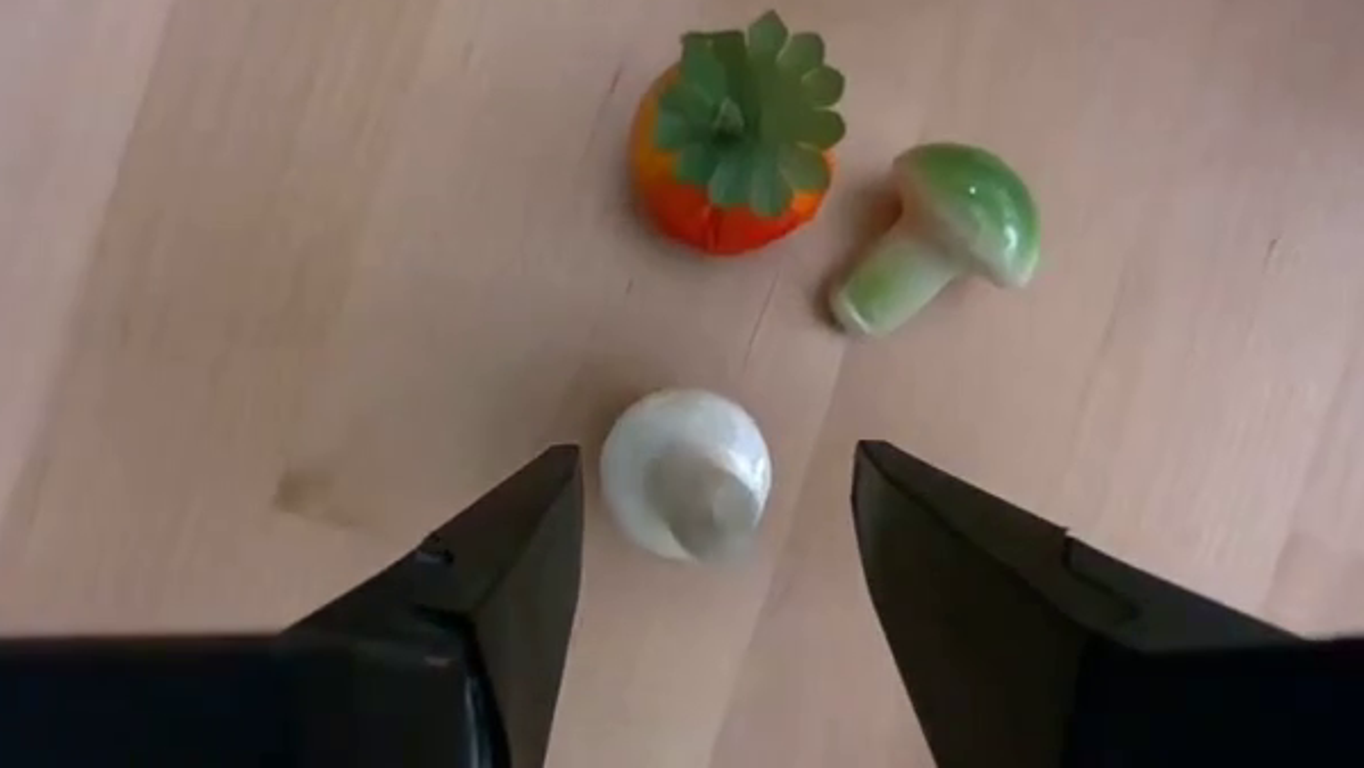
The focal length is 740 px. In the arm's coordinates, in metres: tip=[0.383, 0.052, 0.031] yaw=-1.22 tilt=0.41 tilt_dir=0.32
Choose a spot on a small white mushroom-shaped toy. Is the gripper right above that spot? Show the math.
Small white mushroom-shaped toy: at (686, 472)
Spot straight below the gripper: (702, 477)
Error right in the image ≈ -0.002 m
Error up in the image ≈ 0.001 m
Image right, in the arm's axes = (cos(yaw), sin(yaw)) = (cos(-1.22), sin(-1.22)) = (0.344, -0.939)
Image up, in the arm's axes = (-sin(yaw), cos(yaw)) = (0.939, 0.344)
Move = error right · image right + error up · image up = -0.002 · (0.344, -0.939) + 0.001 · (0.939, 0.344) = (0.000, 0.002) m
New position = tip + move = (0.383, 0.052) + (0.000, 0.002) = (0.383, 0.054) m
Length of the move = √(0.000² + 0.002²) = 0.002 m
Lined up (within 0.02 m)? 0.002 < 0.02, so yes
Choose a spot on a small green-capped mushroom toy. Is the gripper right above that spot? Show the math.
Small green-capped mushroom toy: at (941, 235)
Spot straight below the gripper: (702, 477)
Error right in the image ≈ 0.040 m
Error up in the image ≈ 0.040 m
Image right, in the arm's axes = (cos(yaw), sin(yaw)) = (cos(-1.22), sin(-1.22)) = (0.344, -0.939)
Image up, in the arm's axes = (-sin(yaw), cos(yaw)) = (0.939, 0.344)
Move = error right · image right + error up · image up = 0.040 · (0.344, -0.939) + 0.040 · (0.939, 0.344) = (0.051, -0.024) m
New position = tip + move = (0.383, 0.052) + (0.051, -0.024) = (0.434, 0.028) m
Length of the move = √(0.051² + (-0.024)²) = 0.056 m
Lined up (within 0.02 m)? 0.056 ≥ 0.02, so no
